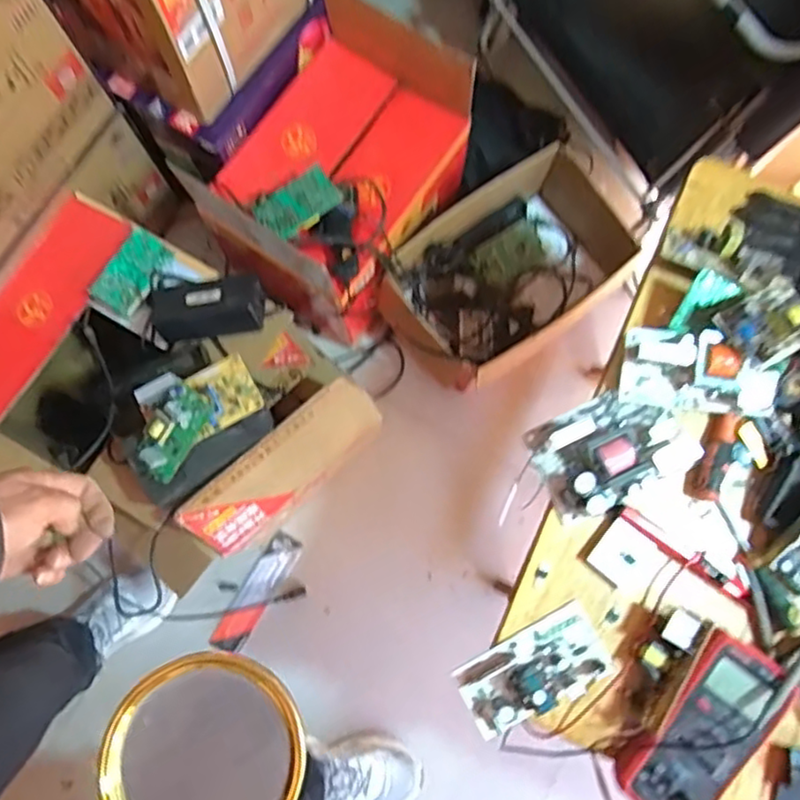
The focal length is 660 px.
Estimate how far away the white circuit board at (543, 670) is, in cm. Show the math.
Endpoints: (468, 708), (598, 634)
Actual span ≈ 14.8 cm
Apparent span = sqrt((598 - 468)^2 + (708 - 634)^2) = 150 px
Depth = focal length * actual span / apparent span = 660 * 14.8 / 150 = 65.1 cm
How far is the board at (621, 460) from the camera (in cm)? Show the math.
Endpoints: (547, 491), (683, 413)
Actual span ≈ 16.5 cm
Apparent span = sqrt((683 - 547)^2 + (491 - 413)^2) = 157 px
Depth = focal length * actual span / apparent span = 660 * 16.5 / 157 = 69.4 cm
